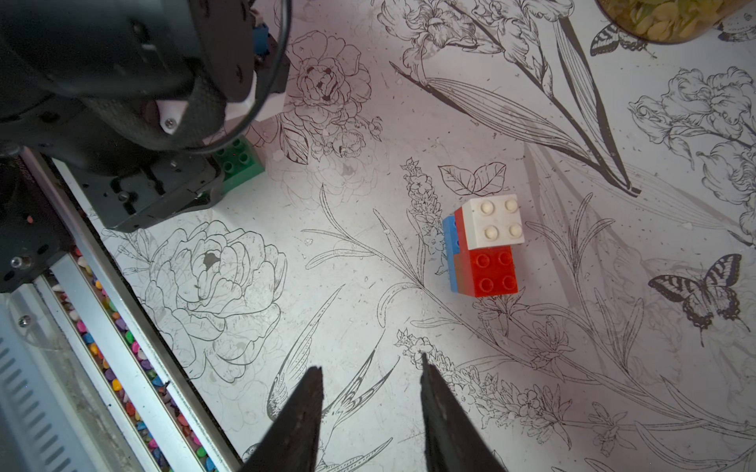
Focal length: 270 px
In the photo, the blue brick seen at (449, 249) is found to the right of the gripper.
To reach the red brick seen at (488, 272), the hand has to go right.
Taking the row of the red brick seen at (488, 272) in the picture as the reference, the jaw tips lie below it.
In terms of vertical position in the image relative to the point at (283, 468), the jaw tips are further up.
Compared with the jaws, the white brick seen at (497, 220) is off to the right.
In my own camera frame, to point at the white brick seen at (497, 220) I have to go up.
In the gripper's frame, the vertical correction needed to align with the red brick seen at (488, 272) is 2.2 cm down.
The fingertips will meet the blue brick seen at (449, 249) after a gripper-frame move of 6.9 cm right, 3.3 cm down and 14.5 cm forward.
